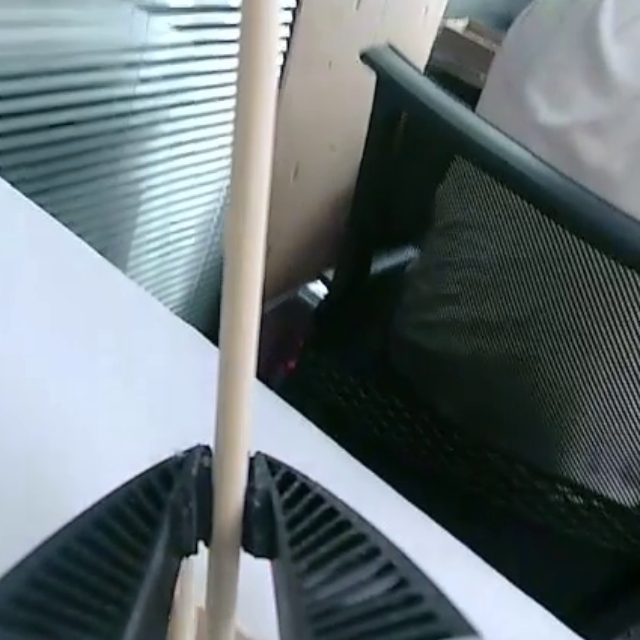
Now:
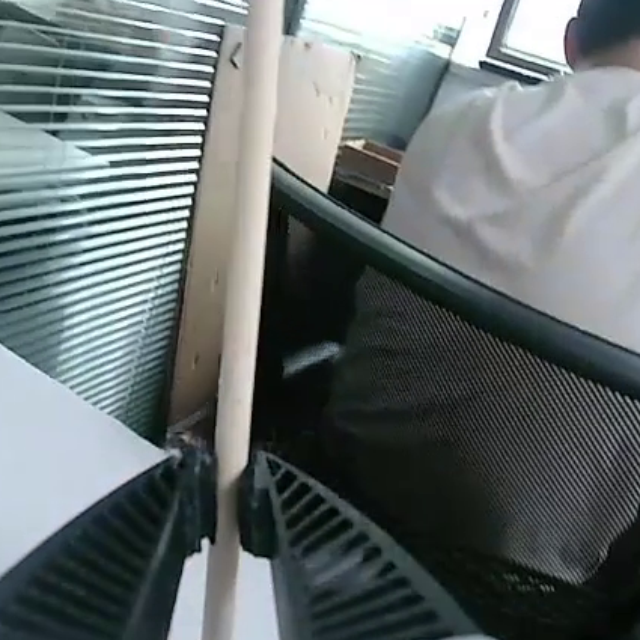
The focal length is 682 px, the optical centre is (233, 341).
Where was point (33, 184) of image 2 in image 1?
[114, 62]
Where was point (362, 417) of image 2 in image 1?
[432, 325]
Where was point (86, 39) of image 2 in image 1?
out of view
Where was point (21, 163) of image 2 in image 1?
[102, 39]
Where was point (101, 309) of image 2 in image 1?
[176, 195]
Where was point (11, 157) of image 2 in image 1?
[91, 33]
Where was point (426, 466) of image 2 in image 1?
[494, 378]
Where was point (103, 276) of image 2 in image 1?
[179, 161]
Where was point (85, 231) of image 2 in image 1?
[163, 113]
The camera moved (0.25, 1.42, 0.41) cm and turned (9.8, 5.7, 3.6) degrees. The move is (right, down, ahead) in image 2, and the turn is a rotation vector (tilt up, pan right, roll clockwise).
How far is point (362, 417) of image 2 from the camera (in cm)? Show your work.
Same point in image 1: (432, 325)
Lens distortion: small
Without the rotation = (432, 325) rotated by (-9.8, -5.7, -3.6) degrees = (364, 431)
Parallax in y = 431 - 417 = 14 px
Pixels from centre = 431 - 341 = 90 px
Depth = (focal length * move down - pixels from centre * move ahead) / parallax = (682 * 1.42 - 90 * 0.41) / 14 = (968.44 - 36.9) / 14 = 931.54 / 14 = 66.5 cm
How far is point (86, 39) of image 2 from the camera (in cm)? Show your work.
Same point in image 1: out of view, so can't triangulate
Depth by eye ≈ 82.4 cm
